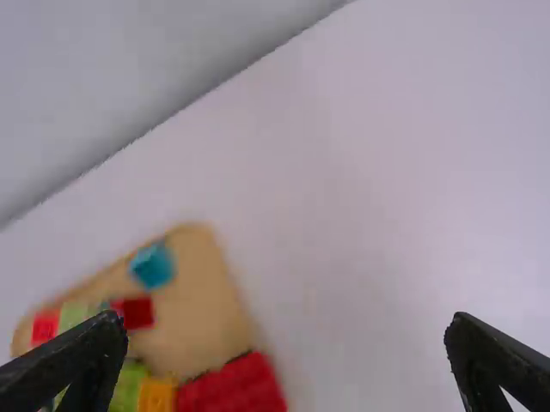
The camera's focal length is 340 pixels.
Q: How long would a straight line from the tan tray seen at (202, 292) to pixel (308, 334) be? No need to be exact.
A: 11 cm
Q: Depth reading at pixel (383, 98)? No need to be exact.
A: 32 cm
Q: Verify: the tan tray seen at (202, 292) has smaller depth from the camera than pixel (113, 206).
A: Yes
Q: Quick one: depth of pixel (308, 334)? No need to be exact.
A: 29 cm
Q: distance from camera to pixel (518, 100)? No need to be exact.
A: 29 cm
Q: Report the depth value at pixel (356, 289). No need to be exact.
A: 29 cm
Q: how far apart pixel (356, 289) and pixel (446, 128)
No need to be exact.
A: 17 cm
